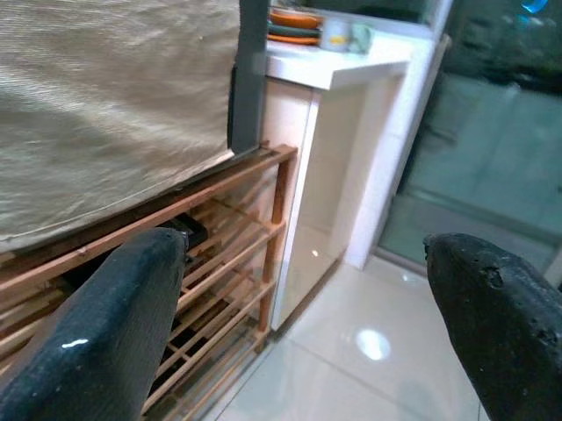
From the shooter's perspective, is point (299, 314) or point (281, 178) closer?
point (281, 178)

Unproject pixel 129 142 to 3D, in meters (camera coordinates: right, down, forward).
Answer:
(-0.163, -0.069, 0.382)

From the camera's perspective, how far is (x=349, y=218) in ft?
3.823

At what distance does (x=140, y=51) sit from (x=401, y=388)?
0.956 metres

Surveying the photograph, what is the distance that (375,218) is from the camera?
1196 millimetres

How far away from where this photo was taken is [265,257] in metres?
0.844

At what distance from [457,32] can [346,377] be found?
1046 mm

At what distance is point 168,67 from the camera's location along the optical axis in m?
0.391

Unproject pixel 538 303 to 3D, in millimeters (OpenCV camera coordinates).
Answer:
(46, 18, 63)

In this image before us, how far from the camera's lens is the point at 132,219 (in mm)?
429

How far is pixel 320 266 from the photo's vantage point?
109.2 cm

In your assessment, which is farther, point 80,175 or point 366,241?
point 366,241

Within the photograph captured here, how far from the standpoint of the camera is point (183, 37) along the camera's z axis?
392 millimetres

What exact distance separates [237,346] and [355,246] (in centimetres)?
55.2

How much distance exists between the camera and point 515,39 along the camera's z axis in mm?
1004

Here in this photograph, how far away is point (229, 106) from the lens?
518mm

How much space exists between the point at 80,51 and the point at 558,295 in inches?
14.47

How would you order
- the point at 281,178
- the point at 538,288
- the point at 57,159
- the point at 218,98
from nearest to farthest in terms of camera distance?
the point at 538,288 → the point at 57,159 → the point at 218,98 → the point at 281,178

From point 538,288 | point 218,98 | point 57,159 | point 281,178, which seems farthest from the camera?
point 281,178

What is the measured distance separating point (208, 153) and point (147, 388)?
44.5 cm

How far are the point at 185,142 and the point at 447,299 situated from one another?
0.415 metres

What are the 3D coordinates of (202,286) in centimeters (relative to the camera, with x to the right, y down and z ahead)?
(-14.3, 14.6, 64.7)

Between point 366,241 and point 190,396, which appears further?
point 366,241
